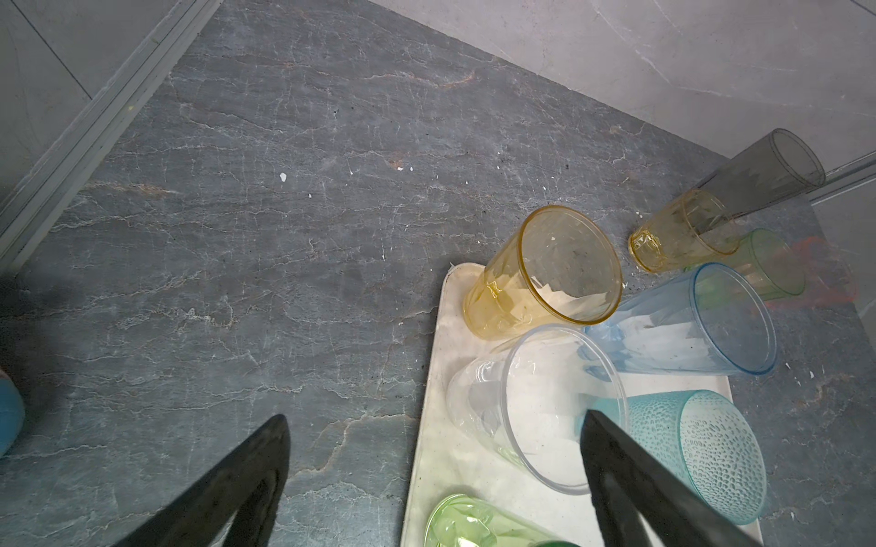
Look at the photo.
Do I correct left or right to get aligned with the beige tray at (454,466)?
Right.
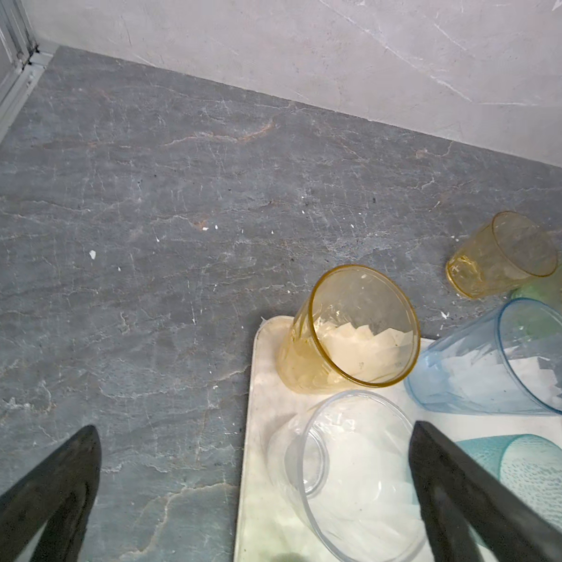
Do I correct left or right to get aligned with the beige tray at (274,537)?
Right.
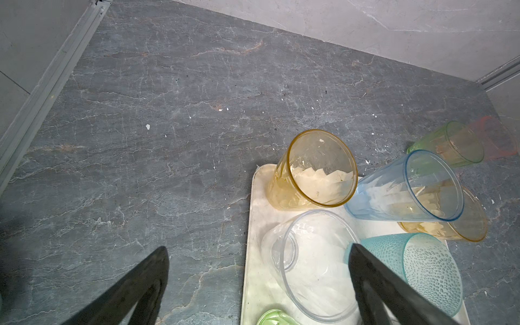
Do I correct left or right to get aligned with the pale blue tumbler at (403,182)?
Right.
